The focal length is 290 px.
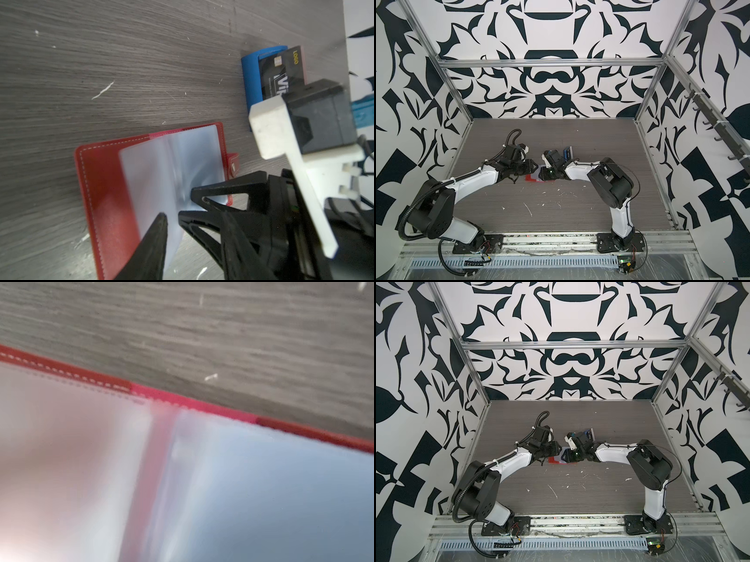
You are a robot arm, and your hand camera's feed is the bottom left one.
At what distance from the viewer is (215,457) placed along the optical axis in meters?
0.092

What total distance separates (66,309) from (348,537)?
128 millimetres

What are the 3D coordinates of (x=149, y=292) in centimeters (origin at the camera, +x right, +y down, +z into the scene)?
(-1.5, -4.3, 11.3)

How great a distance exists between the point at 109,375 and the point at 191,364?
0.111 feet

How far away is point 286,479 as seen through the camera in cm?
8.5

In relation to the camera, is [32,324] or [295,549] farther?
[32,324]

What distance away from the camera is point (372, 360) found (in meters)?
0.086

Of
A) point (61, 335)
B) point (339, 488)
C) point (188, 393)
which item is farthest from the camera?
point (61, 335)

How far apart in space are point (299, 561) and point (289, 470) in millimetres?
23

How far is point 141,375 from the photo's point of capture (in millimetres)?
110

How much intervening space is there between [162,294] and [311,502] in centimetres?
8.0

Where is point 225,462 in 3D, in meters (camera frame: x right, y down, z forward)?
(0.011, 0.012, 0.091)

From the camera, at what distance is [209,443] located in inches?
3.68

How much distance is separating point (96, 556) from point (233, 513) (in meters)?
0.051

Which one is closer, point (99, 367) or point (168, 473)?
point (168, 473)

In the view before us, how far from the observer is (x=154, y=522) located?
0.320 ft

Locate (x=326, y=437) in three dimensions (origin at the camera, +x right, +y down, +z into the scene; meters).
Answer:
(0.036, 0.005, 0.086)

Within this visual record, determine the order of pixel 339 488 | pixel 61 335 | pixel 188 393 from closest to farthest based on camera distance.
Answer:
pixel 339 488 < pixel 188 393 < pixel 61 335

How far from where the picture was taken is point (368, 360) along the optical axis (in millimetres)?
86

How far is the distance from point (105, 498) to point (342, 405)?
7.5 cm

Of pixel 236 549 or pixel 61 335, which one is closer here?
pixel 236 549

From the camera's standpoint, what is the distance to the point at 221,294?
102 mm

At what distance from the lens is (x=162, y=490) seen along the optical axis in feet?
0.321
